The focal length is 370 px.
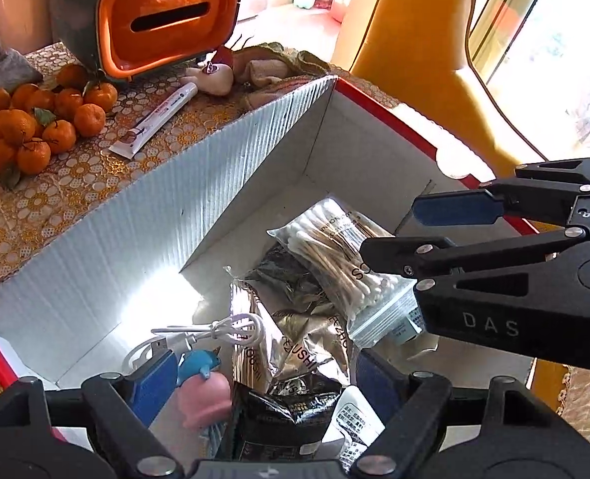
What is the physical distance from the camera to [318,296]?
0.246 meters

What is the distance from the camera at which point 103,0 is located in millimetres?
260

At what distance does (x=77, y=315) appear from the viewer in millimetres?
178

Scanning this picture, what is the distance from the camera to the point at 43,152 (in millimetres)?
272

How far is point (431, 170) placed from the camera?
0.836 feet

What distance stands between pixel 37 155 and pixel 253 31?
1729mm

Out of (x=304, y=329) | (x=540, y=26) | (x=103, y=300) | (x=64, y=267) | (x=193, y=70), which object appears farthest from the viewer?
(x=540, y=26)

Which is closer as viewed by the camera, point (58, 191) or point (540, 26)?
point (58, 191)

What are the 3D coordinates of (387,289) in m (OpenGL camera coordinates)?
(0.056, -0.030, -0.223)

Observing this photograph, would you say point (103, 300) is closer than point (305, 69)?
Yes

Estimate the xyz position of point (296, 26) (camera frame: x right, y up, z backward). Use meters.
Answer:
(0.028, 1.198, -1.866)

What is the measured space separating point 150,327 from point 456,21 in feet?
2.041

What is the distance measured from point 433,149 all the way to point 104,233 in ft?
0.698

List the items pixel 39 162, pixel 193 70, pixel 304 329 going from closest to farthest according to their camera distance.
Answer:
1. pixel 304 329
2. pixel 39 162
3. pixel 193 70

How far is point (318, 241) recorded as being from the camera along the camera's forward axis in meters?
0.237

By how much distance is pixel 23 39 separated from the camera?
101.8 cm

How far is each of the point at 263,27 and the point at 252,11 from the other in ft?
0.367

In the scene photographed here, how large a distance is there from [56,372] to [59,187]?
0.555 feet

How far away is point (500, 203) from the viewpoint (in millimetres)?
165

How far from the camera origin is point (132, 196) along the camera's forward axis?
167 millimetres

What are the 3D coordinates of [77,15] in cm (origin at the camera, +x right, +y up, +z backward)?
(-21.3, 23.5, -28.4)

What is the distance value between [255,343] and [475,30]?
87.5 cm

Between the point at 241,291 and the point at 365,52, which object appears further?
the point at 365,52
